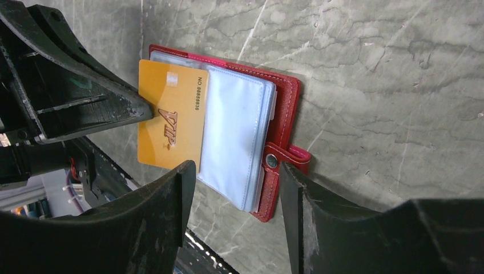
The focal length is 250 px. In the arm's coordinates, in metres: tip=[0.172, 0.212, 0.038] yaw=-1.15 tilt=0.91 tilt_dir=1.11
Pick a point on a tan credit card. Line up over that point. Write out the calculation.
Tan credit card: at (172, 84)
Where the gripper would land: (255, 159)
Offset right in the picture ≈ -0.067 m
Offset up in the picture ≈ 0.049 m
Picture right, in the arm's axes = (cos(yaw), sin(yaw)) = (cos(-1.15), sin(-1.15)) = (0.408, -0.913)
Picture up, in the arm's axes = (-sin(yaw), cos(yaw)) = (0.913, 0.408)
Move = offset right * picture right + offset up * picture up = -0.067 * (0.408, -0.913) + 0.049 * (0.913, 0.408) = (0.017, 0.081) m
Target = tip + move = (0.172, 0.212) + (0.017, 0.081) = (0.189, 0.293) m
Length of the move = sqrt(0.017^2 + 0.081^2) = 0.083 m
Already lined up (within 0.02 m)? 0.083 >= 0.02, so no
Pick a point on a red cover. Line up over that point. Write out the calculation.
Red cover: at (287, 153)
Where the gripper would land: (255, 159)
Offset right in the picture ≈ 0.021 m
Offset up in the picture ≈ 0.007 m
Picture right, in the arm's axes = (cos(yaw), sin(yaw)) = (cos(-1.15), sin(-1.15)) = (0.408, -0.913)
Picture up, in the arm's axes = (-sin(yaw), cos(yaw)) = (0.913, 0.408)
Move = offset right * picture right + offset up * picture up = 0.021 * (0.408, -0.913) + 0.007 * (0.913, 0.408) = (0.015, -0.016) m
Target = tip + move = (0.172, 0.212) + (0.015, -0.016) = (0.187, 0.196) m
Length of the move = sqrt(0.015^2 + (-0.016)^2) = 0.022 m
Already lined up (within 0.02 m)? 0.022 >= 0.02, so no
